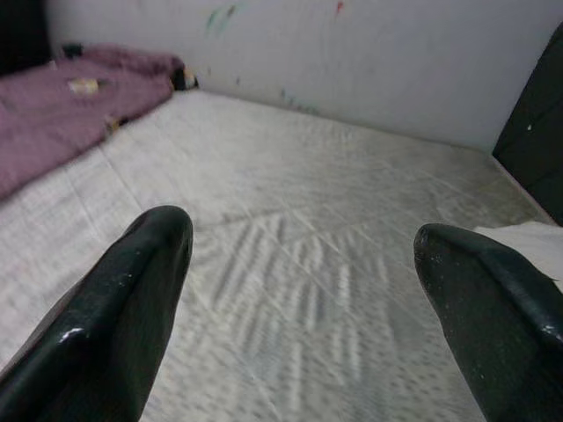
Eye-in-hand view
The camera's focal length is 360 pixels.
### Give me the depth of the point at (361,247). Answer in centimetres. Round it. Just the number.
74

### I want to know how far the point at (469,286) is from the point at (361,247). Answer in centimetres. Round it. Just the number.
67

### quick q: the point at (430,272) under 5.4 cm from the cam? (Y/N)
N

